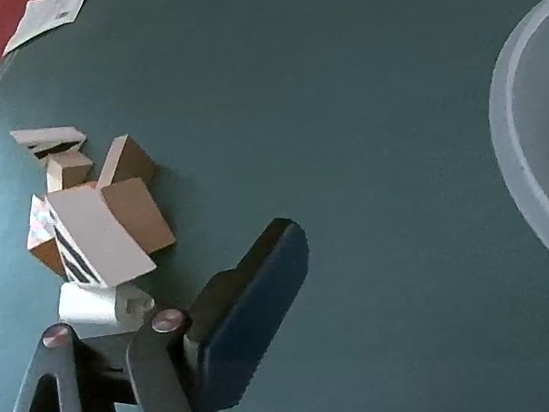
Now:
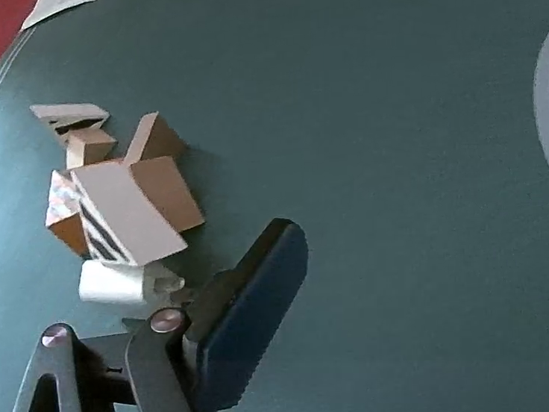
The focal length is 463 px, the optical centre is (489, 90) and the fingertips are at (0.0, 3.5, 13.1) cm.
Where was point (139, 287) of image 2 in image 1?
[111, 308]
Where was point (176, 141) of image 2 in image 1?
[146, 162]
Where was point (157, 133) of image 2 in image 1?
[127, 156]
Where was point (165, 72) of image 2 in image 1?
[140, 93]
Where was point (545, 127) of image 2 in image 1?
[500, 137]
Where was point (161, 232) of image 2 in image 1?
[131, 254]
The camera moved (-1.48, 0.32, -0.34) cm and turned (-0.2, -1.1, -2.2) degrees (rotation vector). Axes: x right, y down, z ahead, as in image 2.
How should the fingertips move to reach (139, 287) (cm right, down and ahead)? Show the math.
Same point in image 1: (111, 308)
Lens distortion: too large to triangulate
Depth by eye ~ 12.7 cm
Right of the camera ~ -13.5 cm
Down from the camera ~ 7.6 cm
From the fingertips = (right, down, depth) - fingertips = (-13.5, 7.6, 12.7) - (0.0, 3.5, 13.1) = (-13.5, 4.1, -0.4) cm
Between the fingers? no
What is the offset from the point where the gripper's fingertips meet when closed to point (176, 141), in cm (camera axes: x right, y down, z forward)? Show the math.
Same point in image 1: (146, 162)
Lens distortion: too large to triangulate
Depth by eye ~ 20.6 cm
Right of the camera ~ -16.8 cm
Down from the camera ~ 2.8 cm
From the fingertips = (right, down, depth) - fingertips = (-16.8, 2.8, 20.6) - (0.0, 3.5, 13.1) = (-16.8, -0.7, 7.5) cm
Between the fingers? no
